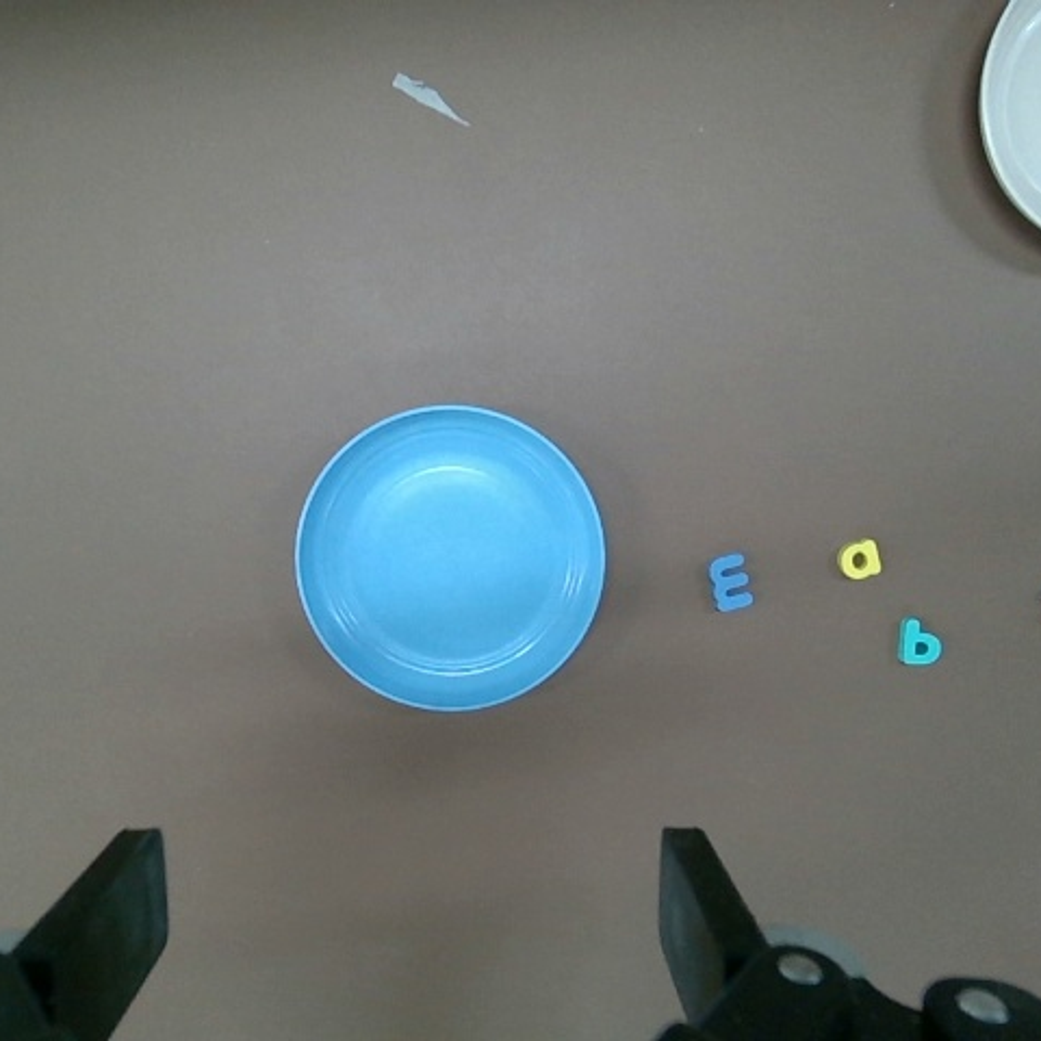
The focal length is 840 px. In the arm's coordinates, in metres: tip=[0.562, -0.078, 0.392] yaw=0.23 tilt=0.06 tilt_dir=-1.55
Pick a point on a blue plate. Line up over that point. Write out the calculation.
Blue plate: at (450, 530)
Spot straight below the gripper: (460, 538)
Error right in the image ≈ -0.007 m
Error up in the image ≈ 0.006 m
Image right, in the arm's axes = (cos(yaw), sin(yaw)) = (cos(0.23), sin(0.23)) = (0.974, 0.228)
Image up, in the arm's axes = (-sin(yaw), cos(yaw)) = (-0.228, 0.974)
Move = error right × image right + error up × image up = -0.007 × (0.974, 0.228) + 0.006 × (-0.228, 0.974) = (-0.008, 0.004) m
Target = tip + move = (0.562, -0.078) + (-0.008, 0.004) = (0.554, -0.074) m
Distance to move = √((-0.008)² + 0.004²) = 0.009 m
Lined up already (within 0.02 m)? 0.009 < 0.02, so yes
